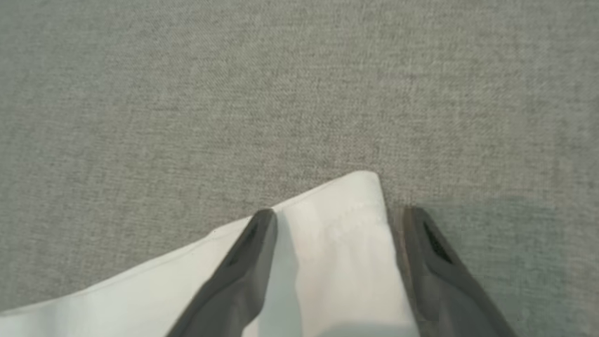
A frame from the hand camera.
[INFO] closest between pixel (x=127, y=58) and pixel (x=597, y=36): pixel (x=597, y=36)
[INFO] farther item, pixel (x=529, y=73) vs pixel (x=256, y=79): pixel (x=256, y=79)
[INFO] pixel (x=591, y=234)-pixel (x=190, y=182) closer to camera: pixel (x=591, y=234)
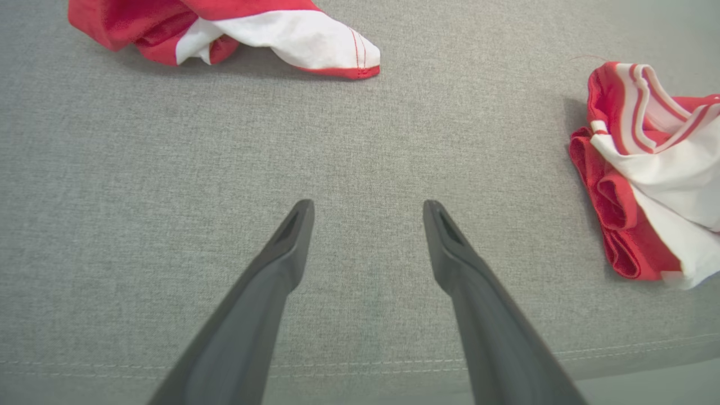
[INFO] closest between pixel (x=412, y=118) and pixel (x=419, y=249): pixel (x=419, y=249)
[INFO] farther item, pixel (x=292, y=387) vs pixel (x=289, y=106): pixel (x=289, y=106)
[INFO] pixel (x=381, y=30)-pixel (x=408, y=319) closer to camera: pixel (x=408, y=319)
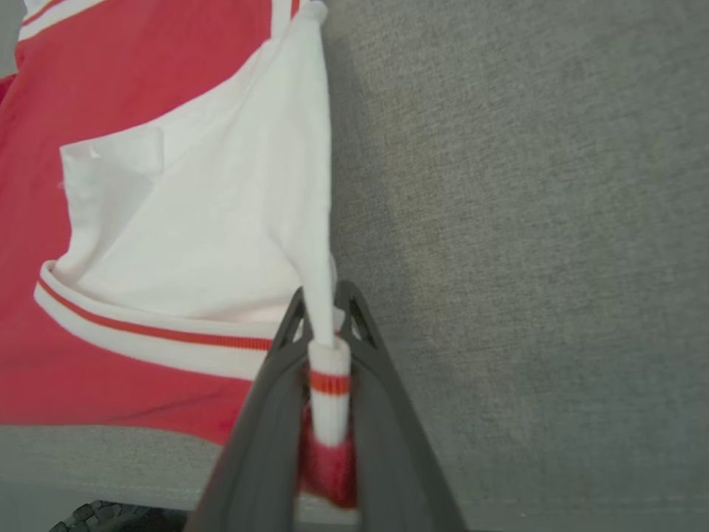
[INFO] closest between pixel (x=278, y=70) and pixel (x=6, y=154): pixel (x=278, y=70)
